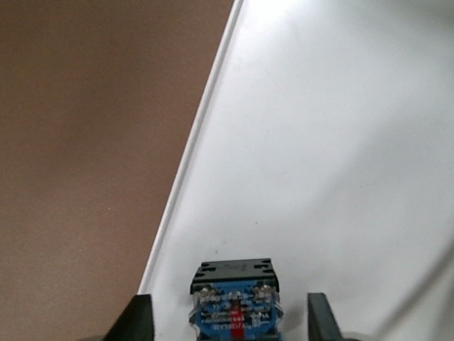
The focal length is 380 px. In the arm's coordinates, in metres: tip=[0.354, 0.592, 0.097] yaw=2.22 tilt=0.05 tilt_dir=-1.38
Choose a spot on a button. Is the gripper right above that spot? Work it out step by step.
Button: at (233, 321)
Spot straight below the gripper: (229, 308)
Offset right in the picture ≈ 0.004 m
Offset up in the picture ≈ 0.002 m
Picture right, in the arm's axes = (cos(yaw), sin(yaw)) = (cos(2.22), sin(2.22)) = (-0.605, 0.797)
Picture up, in the arm's axes = (-sin(yaw), cos(yaw)) = (-0.797, -0.605)
Move = offset right × picture right + offset up × picture up = 0.004 × (-0.605, 0.797) + 0.002 × (-0.797, -0.605) = (-0.004, 0.002) m
Goal = tip + move = (0.354, 0.592) + (-0.004, 0.002) = (0.350, 0.594) m
Length of the move = √((-0.004)² + 0.002²) = 0.004 m
Lined up (within 0.02 m)? 0.004 < 0.02, so yes
